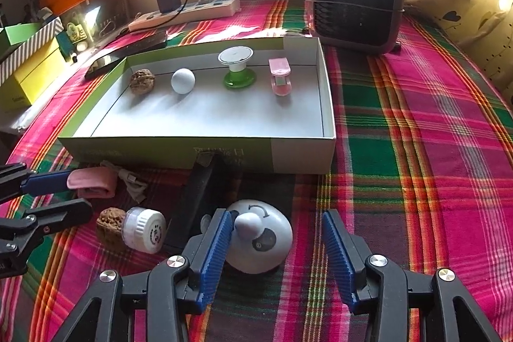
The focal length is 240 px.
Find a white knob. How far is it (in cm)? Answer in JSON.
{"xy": [249, 226], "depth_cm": 10.6}
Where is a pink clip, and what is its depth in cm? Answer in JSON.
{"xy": [279, 66], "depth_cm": 20.7}
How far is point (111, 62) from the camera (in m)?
0.304
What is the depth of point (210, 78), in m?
0.246
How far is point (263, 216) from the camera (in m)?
0.117
